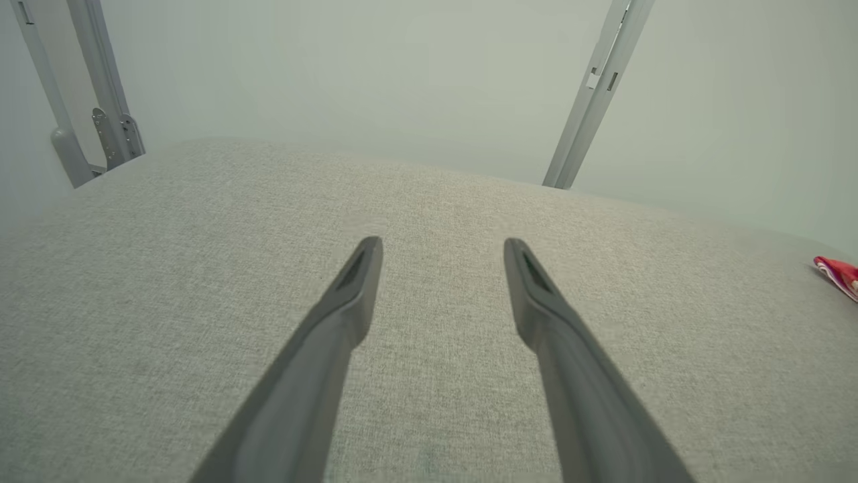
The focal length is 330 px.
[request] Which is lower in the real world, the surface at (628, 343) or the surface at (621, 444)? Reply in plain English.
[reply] Of the surface at (628, 343) and the surface at (621, 444), the surface at (628, 343) is lower.
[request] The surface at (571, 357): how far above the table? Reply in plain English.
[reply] Measured up from the table, the surface at (571, 357) is at 4.9 in.
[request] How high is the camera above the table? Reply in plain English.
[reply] The camera is 7.2 in above the table.
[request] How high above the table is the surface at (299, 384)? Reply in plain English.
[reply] The surface at (299, 384) is 4.7 in above the table.
